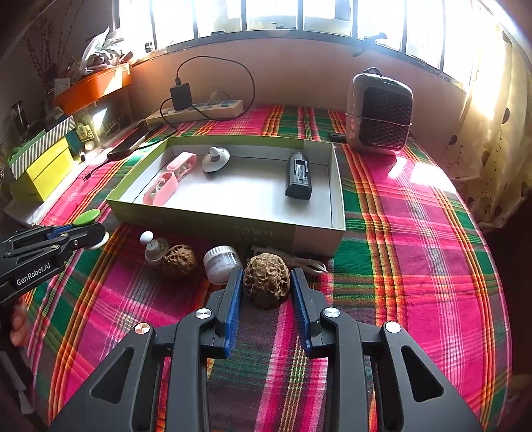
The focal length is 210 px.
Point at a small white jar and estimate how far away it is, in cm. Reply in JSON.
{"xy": [221, 263], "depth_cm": 13.7}
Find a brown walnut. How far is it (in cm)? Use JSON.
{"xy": [266, 280], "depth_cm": 10.1}
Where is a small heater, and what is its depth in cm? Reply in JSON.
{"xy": [379, 113], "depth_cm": 23.7}
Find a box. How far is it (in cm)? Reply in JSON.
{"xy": [233, 229], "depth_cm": 16.4}
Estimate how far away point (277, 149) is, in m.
0.257
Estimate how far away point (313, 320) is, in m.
0.072
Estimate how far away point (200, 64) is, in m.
0.413
